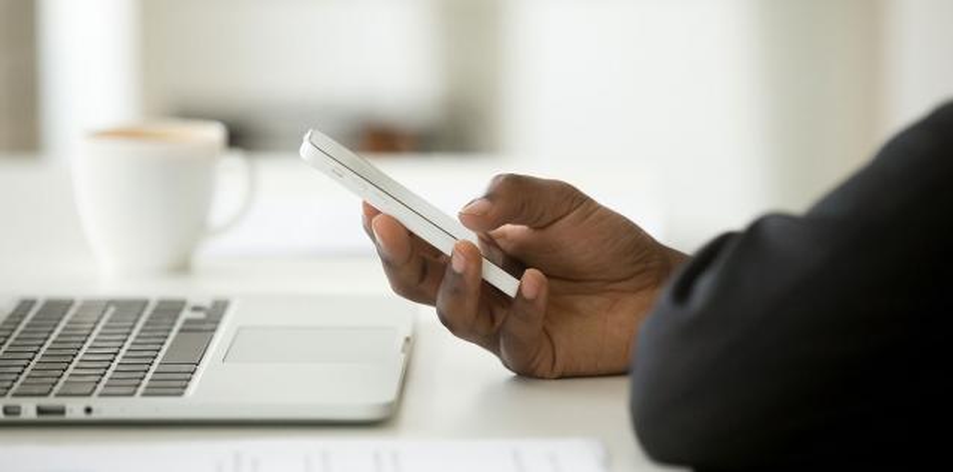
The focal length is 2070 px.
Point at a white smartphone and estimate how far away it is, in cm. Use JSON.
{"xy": [396, 202], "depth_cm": 93.5}
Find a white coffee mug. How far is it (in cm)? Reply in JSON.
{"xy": [151, 193], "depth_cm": 120.3}
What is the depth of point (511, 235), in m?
1.017
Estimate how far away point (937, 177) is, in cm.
79.6
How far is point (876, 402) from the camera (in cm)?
80.1
